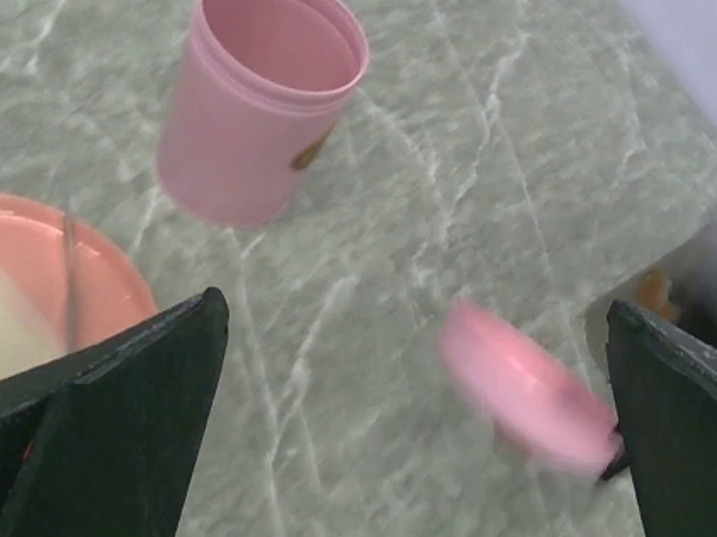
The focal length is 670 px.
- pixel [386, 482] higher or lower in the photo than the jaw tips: lower
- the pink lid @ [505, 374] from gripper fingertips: 144 mm
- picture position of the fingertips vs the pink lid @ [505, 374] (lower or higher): higher
